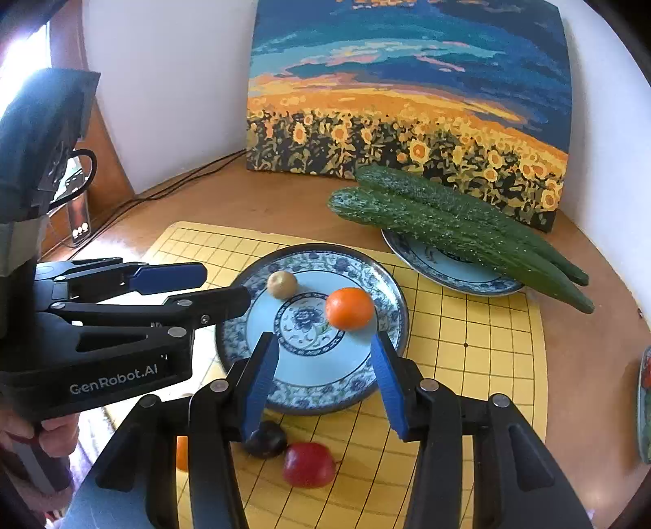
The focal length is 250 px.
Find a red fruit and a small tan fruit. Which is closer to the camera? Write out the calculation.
Red fruit: at (309, 464), depth ~ 10.7 cm
Small tan fruit: at (282, 284), depth ~ 19.7 cm
Comparison: 10.7 < 19.7
Answer: red fruit
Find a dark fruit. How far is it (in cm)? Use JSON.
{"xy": [267, 440], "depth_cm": 11.9}
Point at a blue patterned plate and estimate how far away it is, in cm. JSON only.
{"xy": [309, 391], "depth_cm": 15.7}
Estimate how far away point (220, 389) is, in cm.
7.2
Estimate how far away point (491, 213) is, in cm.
19.2
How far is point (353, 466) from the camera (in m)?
0.126
